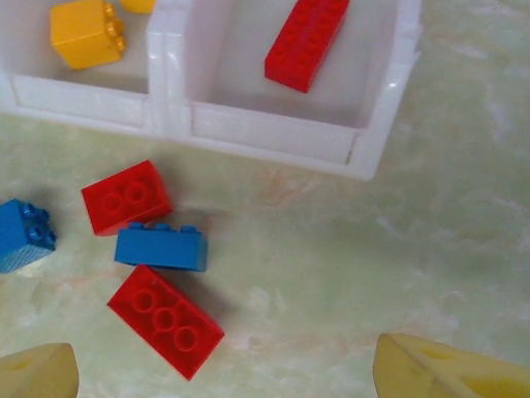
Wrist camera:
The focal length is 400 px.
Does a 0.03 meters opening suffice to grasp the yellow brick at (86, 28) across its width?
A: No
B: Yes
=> A
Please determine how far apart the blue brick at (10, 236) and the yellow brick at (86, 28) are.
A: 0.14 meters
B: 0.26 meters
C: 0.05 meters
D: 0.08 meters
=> A
